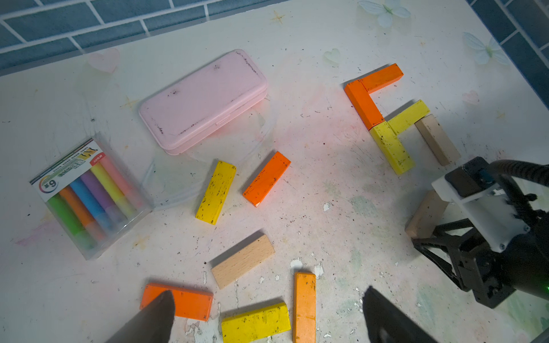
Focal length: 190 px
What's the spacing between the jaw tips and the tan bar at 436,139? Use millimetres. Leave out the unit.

410

